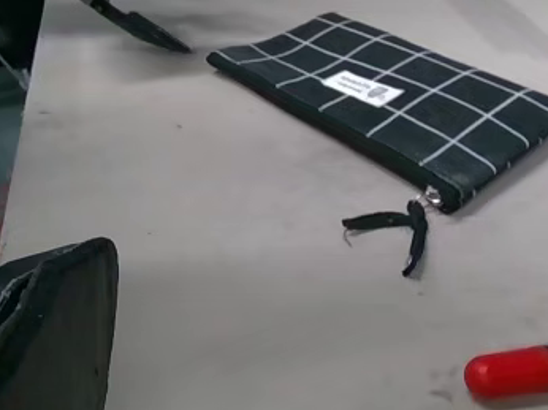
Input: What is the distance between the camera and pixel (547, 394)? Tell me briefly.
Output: The camera is 24.3 centimetres from pixel (547, 394).
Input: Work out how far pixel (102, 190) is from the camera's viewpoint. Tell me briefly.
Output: The depth is 33.9 centimetres.
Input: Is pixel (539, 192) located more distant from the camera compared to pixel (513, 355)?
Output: Yes
